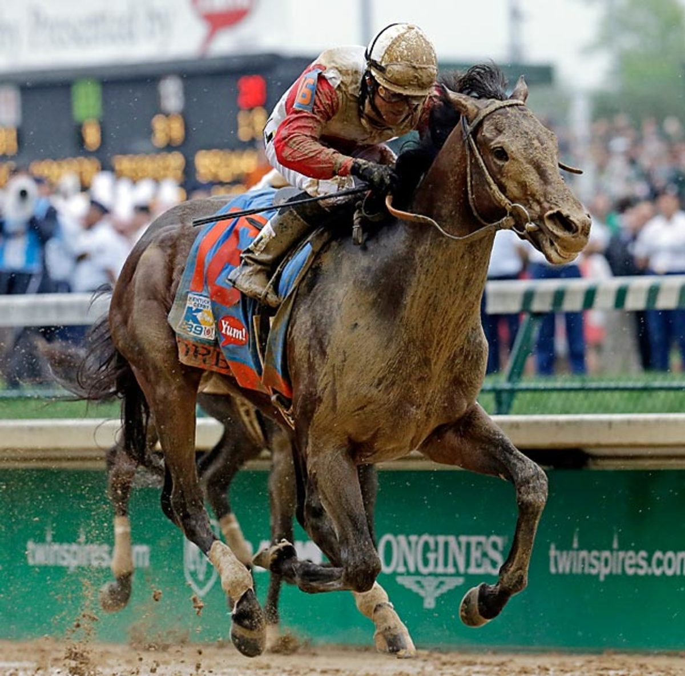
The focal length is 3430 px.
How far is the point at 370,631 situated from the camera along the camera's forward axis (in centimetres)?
1639

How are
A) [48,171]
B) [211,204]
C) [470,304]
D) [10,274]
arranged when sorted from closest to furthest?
1. [470,304]
2. [211,204]
3. [10,274]
4. [48,171]

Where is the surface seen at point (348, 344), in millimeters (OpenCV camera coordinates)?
(21, 22, 12156)

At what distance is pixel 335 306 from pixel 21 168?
14.3 m

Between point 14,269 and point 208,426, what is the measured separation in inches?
287

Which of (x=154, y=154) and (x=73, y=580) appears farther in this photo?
(x=154, y=154)

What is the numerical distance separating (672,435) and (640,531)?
933mm

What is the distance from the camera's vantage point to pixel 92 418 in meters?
17.3

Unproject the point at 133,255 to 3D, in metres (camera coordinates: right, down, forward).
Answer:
(-0.90, -0.35, 14.69)

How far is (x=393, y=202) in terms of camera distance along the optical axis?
39.9ft

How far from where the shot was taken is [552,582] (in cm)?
1598

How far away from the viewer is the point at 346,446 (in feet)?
40.5

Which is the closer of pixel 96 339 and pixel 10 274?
pixel 96 339

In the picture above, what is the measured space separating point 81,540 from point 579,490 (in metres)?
2.68

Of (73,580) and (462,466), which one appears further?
(73,580)

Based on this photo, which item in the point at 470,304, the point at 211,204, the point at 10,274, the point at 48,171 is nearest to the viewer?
the point at 470,304

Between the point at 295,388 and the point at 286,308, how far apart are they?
30cm

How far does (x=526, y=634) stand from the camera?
631 inches

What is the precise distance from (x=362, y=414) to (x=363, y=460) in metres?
0.42

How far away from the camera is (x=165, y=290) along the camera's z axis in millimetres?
14242

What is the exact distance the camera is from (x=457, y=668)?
49.8ft

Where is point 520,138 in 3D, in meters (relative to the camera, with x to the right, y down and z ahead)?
(0.58, -0.65, 11.21)

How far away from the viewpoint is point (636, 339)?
19234mm
